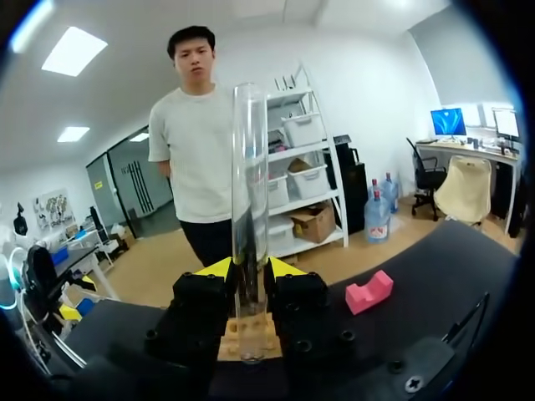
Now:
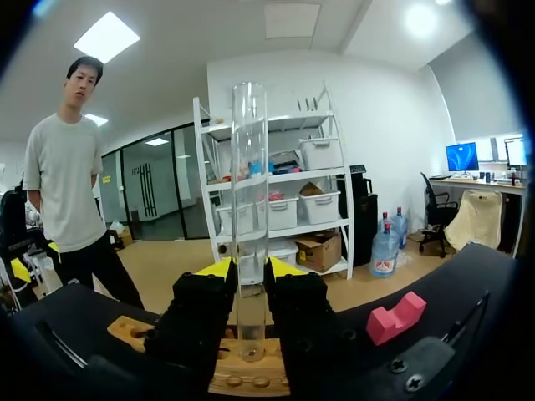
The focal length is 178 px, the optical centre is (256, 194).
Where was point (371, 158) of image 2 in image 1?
[355, 127]
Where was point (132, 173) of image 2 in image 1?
[122, 173]
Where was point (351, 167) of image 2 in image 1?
[335, 138]
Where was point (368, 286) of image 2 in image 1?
[365, 252]
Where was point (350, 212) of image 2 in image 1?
[339, 183]
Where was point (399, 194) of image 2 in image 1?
[387, 159]
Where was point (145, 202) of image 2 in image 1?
[140, 199]
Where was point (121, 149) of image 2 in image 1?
[107, 152]
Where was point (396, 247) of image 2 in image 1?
[388, 213]
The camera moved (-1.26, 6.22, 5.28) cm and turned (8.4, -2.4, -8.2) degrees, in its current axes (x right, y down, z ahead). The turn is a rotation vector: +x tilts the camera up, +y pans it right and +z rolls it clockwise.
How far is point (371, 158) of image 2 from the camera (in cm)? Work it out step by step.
Match in image 1: (355, 127)
Lens distortion: too large to triangulate
Depth by eye ≈ 160.7 cm
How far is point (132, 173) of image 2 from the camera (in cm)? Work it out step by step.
Match in image 1: (122, 173)
Lens distortion: too large to triangulate
Depth by eye ≈ 322.0 cm
